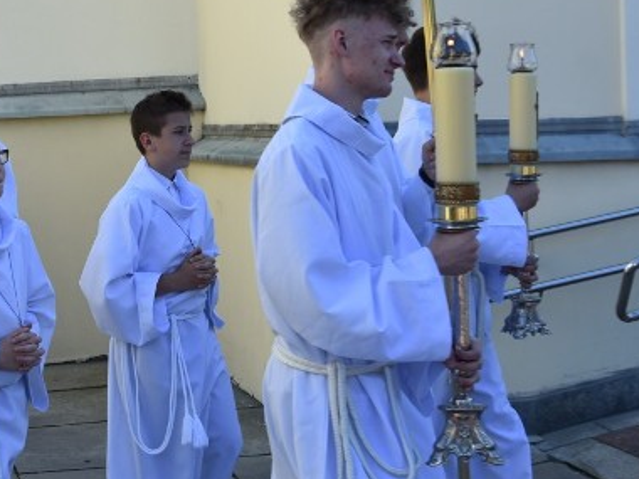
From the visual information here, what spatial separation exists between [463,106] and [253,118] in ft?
17.1

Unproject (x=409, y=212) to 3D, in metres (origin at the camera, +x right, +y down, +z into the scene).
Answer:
(0.26, -0.08, 4.06)

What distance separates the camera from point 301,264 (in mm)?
3264

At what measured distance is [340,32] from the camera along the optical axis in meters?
3.42

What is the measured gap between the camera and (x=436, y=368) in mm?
3580

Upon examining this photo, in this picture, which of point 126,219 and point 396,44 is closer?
point 396,44

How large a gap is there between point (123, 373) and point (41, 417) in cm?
318

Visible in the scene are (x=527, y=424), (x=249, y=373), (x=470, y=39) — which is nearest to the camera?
(x=470, y=39)

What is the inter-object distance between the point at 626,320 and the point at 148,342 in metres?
2.11

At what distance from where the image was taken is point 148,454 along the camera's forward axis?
5.10 m

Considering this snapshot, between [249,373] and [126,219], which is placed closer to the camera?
[126,219]

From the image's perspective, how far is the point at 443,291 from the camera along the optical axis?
10.9 ft

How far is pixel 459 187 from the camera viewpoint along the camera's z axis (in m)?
3.23

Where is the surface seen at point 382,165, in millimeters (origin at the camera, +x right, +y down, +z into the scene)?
(157, -185, 3541)

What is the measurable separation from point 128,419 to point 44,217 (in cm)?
451

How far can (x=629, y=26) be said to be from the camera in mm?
7148

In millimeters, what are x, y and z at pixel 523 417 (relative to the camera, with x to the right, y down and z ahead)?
(971, 847, 6873)

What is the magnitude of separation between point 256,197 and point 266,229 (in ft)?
0.44

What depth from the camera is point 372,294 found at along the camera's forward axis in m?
3.28

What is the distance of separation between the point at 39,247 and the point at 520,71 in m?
6.04

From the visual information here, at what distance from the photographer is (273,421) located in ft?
11.7

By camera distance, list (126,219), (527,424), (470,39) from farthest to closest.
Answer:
(527,424)
(126,219)
(470,39)

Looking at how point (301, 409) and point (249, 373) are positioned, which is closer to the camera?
point (301, 409)
